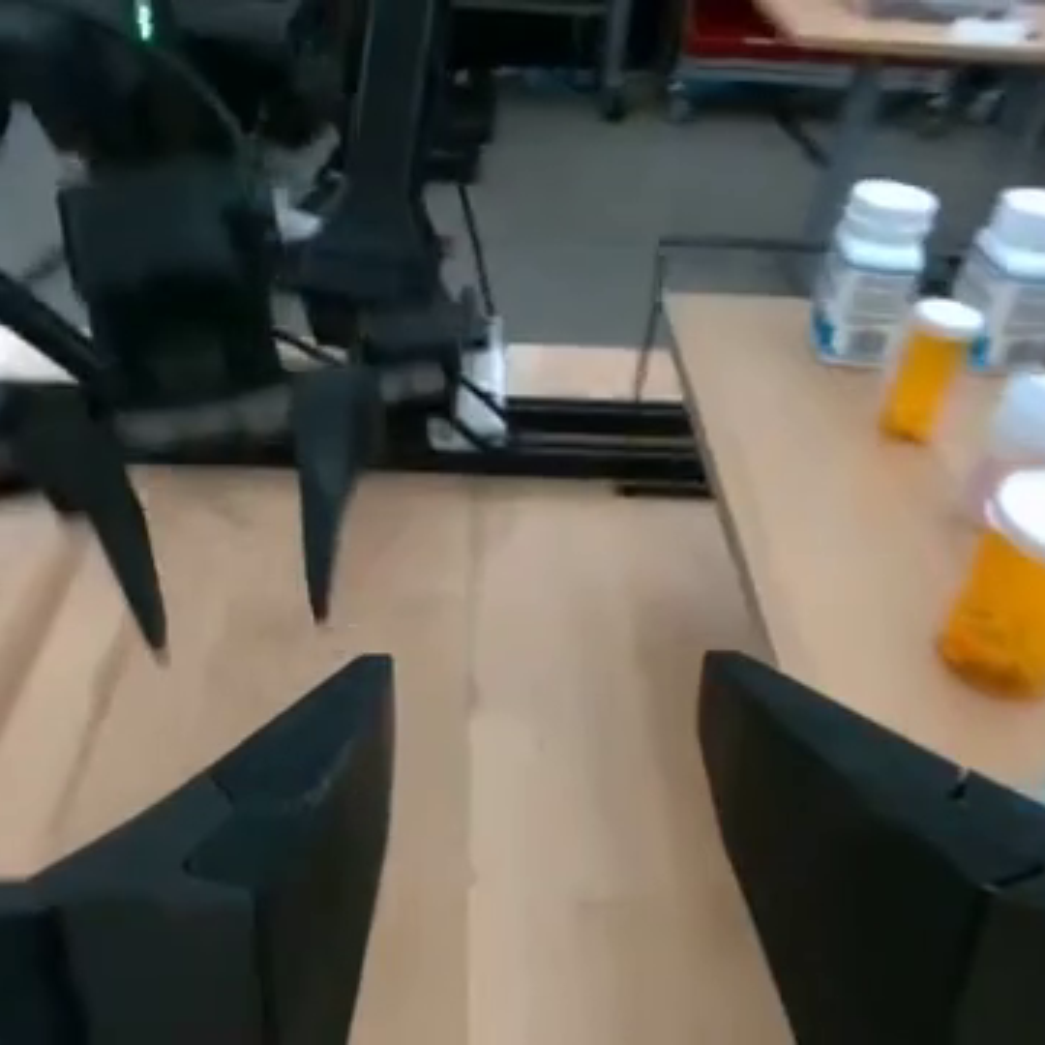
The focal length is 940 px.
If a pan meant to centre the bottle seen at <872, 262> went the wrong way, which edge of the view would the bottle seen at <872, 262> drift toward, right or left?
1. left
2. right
2

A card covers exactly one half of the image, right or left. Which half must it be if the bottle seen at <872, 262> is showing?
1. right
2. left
2

